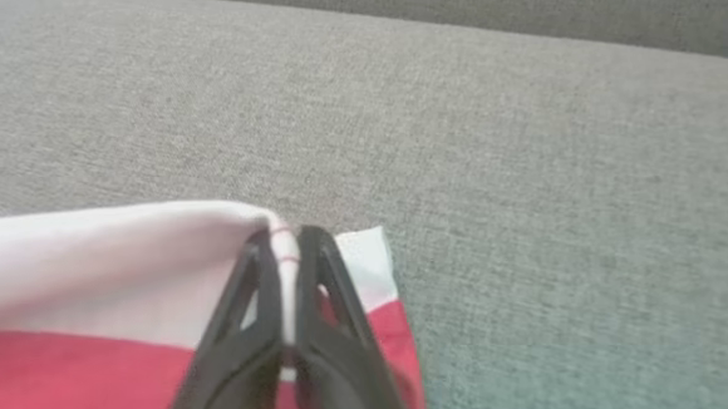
Pick the nearer of pixel (496,378) and pixel (227,168). Tell me briefly. Should be pixel (496,378).
Please give distance of pixel (491,143) from pixel (532,314). Tell me briefly. roughly 5.1 centimeters
the depth at pixel (128,180)? Tell me briefly. Roughly 16.3 centimeters.
Calculate the distance from pixel (147,54) to pixel (496,378). Tell me briefly. Estimated: 15.3 centimeters.
Can you measure pixel (128,180) to pixel (675,378)? Tell me briefly. 13.5 centimeters
Would you say pixel (491,143) is behind pixel (147,54), depth-wise, from the camera's view? No.
